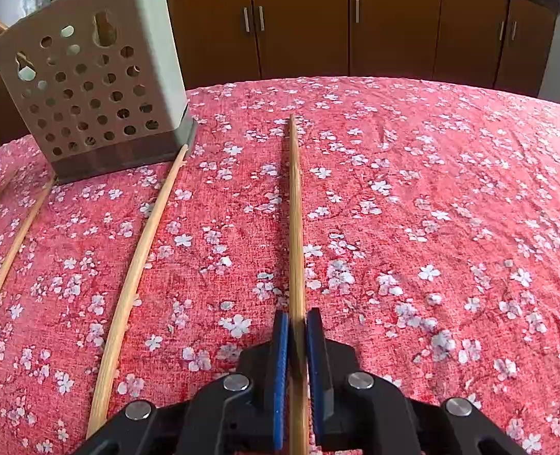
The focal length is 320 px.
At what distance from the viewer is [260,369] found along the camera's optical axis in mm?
87

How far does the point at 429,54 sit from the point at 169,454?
1552 millimetres

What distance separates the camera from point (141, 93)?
0.602 feet

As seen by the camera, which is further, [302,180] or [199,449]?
[302,180]

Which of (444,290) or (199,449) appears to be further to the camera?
(444,290)

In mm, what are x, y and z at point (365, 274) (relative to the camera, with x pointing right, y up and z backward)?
(40, -22, -143)

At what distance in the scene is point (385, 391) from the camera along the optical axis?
7.0 centimetres

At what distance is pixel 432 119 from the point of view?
241mm

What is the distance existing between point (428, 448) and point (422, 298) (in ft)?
0.263

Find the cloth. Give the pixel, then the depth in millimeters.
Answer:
(503, 242), 146 millimeters

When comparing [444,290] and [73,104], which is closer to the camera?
[444,290]

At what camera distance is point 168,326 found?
0.133 m

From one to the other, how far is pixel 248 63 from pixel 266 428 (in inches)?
53.34

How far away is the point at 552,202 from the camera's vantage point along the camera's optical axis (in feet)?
0.544

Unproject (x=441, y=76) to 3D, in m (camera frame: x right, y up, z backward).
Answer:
(0.754, 0.729, -1.243)

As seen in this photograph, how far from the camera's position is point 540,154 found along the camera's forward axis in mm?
206

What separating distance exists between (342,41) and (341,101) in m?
1.115

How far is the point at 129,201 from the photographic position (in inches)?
7.77
